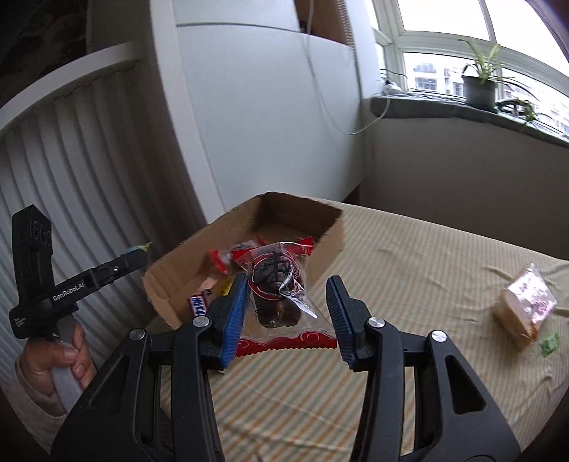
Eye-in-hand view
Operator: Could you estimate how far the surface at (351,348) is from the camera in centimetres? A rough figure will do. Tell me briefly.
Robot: Maybe 6 cm.
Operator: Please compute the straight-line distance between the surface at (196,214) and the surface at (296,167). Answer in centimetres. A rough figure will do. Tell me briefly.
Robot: The distance is about 25 cm.
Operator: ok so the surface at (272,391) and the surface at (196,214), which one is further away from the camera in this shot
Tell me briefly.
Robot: The surface at (196,214) is the more distant one.
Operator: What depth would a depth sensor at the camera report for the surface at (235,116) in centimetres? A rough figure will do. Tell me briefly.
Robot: Close to 32 cm.
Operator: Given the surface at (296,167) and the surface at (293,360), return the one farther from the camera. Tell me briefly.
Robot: Probably the surface at (296,167).
